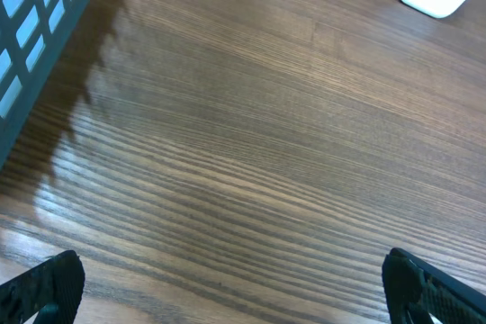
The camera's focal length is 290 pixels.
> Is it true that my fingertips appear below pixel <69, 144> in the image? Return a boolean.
true
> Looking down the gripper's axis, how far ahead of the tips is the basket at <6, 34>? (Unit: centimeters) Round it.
approx. 10 cm
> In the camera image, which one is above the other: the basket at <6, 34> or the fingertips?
the basket at <6, 34>
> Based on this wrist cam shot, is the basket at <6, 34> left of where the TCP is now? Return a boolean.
true
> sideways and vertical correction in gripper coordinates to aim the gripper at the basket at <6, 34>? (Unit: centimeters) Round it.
left: 12 cm and up: 7 cm
